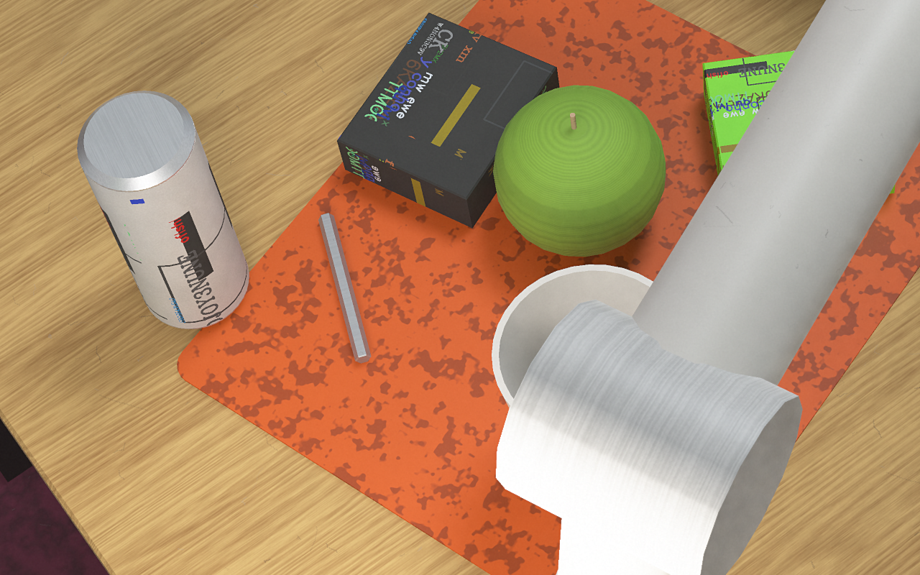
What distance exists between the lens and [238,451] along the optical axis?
1080mm

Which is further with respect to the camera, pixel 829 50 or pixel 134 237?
pixel 134 237

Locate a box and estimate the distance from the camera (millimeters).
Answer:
(443,118), 1126 millimeters

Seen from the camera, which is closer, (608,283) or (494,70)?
(608,283)

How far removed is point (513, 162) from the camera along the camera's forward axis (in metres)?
1.066

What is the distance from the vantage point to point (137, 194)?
39.52 inches

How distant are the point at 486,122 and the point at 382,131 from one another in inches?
2.01

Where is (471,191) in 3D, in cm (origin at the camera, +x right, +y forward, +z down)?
(0.5, 110.3, -4.6)

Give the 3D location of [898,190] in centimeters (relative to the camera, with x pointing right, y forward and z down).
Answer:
(21.2, 110.9, -4.7)

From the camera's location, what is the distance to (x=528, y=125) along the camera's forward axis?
1.067 metres

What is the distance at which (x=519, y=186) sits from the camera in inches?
41.87

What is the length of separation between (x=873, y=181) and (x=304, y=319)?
515mm

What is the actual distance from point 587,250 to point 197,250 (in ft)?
0.596

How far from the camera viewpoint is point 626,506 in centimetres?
59.9

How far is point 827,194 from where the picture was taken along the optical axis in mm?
626

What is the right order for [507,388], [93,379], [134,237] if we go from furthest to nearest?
[93,379] > [134,237] > [507,388]

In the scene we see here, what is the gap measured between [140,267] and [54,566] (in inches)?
33.16

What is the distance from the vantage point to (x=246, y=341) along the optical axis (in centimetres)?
110.8
